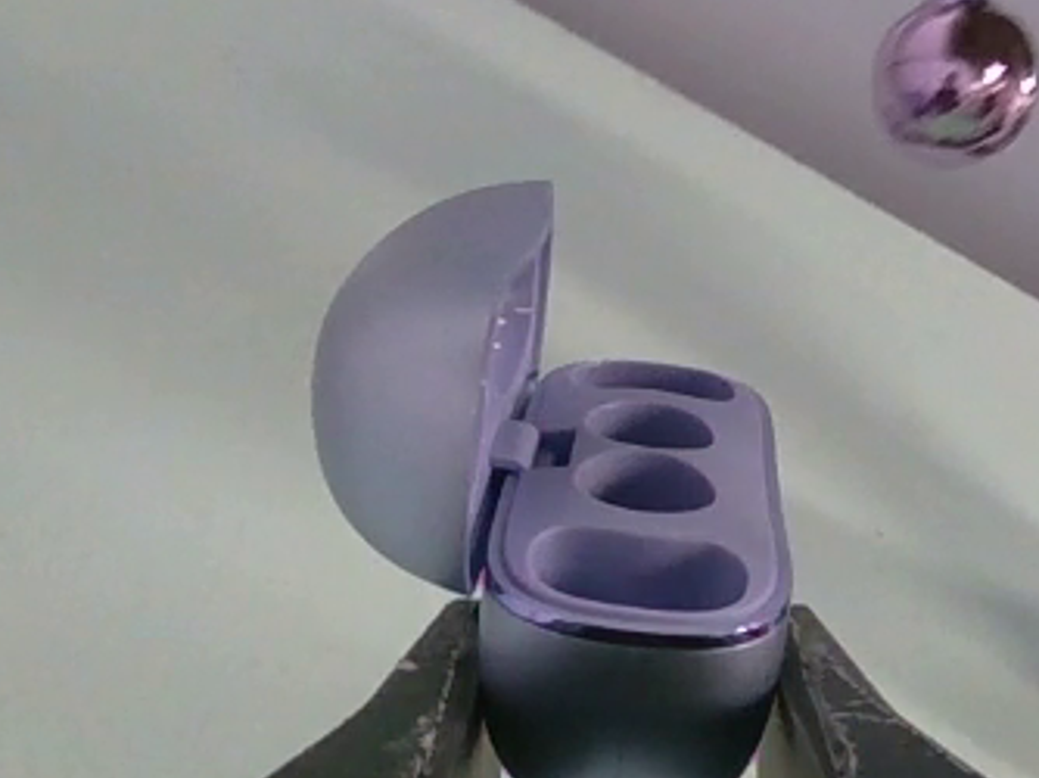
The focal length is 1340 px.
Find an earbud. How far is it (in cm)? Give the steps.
Position in the image: (953, 60)
Edge pixels: (908, 12), (1036, 76)
Size in the image = sqrt((1036 - 908)^2 + (76 - 12)^2) = 143 px
Real size: about 1.4 cm
Distance = focal length * real size / size in the image = 1340 * 1.4 / 143 = 13.1 cm
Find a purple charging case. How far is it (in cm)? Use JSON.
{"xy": [567, 493], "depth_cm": 12.5}
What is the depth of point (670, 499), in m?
0.13
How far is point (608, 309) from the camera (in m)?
0.64
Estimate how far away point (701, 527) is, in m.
0.12
